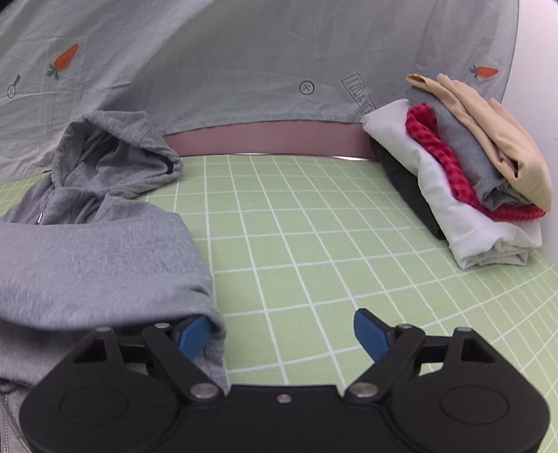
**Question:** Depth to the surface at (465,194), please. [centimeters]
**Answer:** 27.9 cm.

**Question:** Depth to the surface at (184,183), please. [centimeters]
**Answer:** 35.8 cm.

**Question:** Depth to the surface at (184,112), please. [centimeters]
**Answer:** 41.5 cm.

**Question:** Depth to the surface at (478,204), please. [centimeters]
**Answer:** 28.2 cm.

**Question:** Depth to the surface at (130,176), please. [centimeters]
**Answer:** 33.8 cm.

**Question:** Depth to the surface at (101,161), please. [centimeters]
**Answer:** 36.6 cm.

